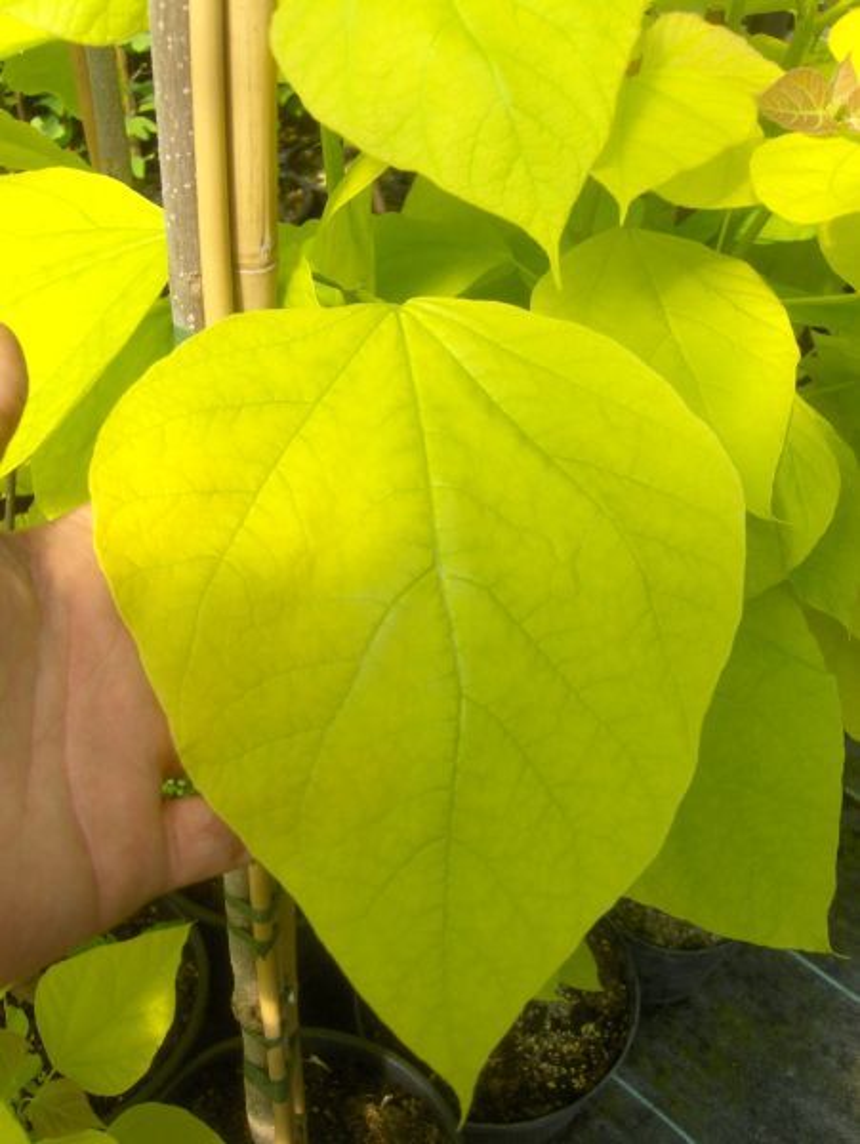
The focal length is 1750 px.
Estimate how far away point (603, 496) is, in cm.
50.2
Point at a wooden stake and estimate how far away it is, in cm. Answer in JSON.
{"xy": [102, 111], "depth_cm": 75.6}
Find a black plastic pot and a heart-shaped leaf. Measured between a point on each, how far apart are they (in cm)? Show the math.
Black plastic pot: pixel (672, 967), depth ≈ 116.0 cm
Heart-shaped leaf: pixel (430, 628), depth ≈ 48.1 cm
Gap in the image plane ≈ 29.4 cm
Depth gap = 116.0 − 48.1 = 67.9 cm
Total distance = √(gap in the image plane² + depth gap²) = √(29.4² + 67.9²) = 74.0 cm
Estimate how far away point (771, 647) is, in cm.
63.0
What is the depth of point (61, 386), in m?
0.565
